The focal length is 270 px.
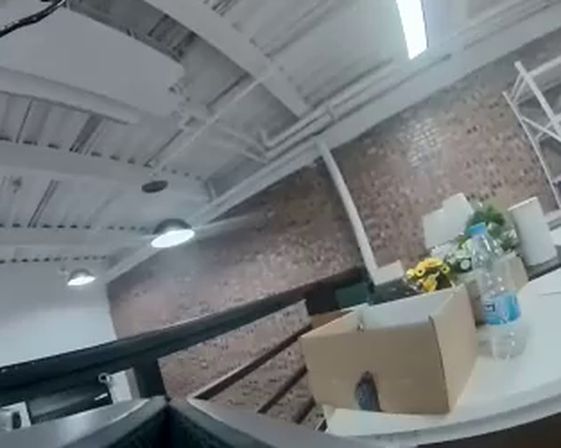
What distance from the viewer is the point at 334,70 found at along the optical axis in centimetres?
294.7

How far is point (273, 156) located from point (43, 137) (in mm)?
2570

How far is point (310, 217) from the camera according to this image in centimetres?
341.9

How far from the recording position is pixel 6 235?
2475 mm

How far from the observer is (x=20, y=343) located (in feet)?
9.451

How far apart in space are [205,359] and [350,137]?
3.562 m

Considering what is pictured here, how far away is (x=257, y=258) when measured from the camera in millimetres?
3635

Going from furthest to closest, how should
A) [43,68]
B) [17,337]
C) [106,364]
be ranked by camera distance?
[17,337], [43,68], [106,364]

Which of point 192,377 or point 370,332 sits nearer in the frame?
point 370,332

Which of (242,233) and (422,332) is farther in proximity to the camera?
(242,233)

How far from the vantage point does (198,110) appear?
2.375 metres

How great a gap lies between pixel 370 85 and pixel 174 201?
117.69 inches

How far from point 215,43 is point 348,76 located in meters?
1.801

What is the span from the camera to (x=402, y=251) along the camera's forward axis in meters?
2.958

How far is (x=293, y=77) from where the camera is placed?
2805 millimetres

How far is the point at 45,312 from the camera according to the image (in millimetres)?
3491

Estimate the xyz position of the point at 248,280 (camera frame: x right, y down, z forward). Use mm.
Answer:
(-410, 754, 3640)

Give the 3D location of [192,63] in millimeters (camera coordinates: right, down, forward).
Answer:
(-634, -1378, 2116)

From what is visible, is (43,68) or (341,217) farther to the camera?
(341,217)

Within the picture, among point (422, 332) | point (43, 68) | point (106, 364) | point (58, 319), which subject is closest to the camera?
point (422, 332)

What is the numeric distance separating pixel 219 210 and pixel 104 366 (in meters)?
3.550

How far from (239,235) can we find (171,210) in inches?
52.65

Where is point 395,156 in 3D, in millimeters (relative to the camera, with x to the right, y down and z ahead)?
(1253, -727, 3106)
